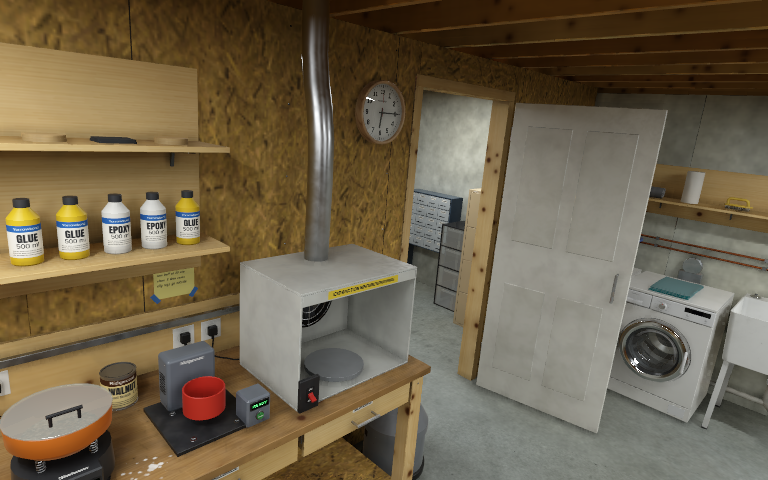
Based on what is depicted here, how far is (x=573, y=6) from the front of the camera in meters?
1.634

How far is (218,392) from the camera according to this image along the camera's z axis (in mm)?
1553

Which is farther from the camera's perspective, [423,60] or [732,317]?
[732,317]

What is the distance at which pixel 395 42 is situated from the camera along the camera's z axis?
2.282m

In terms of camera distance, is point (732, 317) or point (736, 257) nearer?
point (732, 317)

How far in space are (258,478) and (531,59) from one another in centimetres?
280.3

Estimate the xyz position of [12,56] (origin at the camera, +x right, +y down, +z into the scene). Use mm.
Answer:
(-1028, -508, 1302)

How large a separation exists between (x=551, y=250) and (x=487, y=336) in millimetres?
798

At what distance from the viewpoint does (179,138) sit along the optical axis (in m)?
1.517

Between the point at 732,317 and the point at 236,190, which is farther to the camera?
the point at 732,317

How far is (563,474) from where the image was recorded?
2674 millimetres

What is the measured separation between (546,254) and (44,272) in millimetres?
2654

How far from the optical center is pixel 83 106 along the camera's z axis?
1.444m

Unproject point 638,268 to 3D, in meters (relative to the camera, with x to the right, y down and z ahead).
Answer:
(2.124, 0.238, 3.925)

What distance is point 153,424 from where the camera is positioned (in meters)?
1.483

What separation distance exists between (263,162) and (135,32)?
625mm

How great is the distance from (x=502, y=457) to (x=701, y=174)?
2445mm

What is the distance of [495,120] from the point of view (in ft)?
10.380

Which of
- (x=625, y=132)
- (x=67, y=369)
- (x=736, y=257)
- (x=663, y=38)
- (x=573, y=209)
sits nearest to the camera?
(x=67, y=369)

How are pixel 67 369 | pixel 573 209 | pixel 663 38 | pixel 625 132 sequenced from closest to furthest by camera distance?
1. pixel 67 369
2. pixel 663 38
3. pixel 625 132
4. pixel 573 209

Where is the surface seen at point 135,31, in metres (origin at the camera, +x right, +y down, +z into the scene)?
(-0.794, -0.666, 1.503)

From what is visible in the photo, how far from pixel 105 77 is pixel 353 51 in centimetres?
103.8

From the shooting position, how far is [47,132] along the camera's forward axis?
1.396 meters
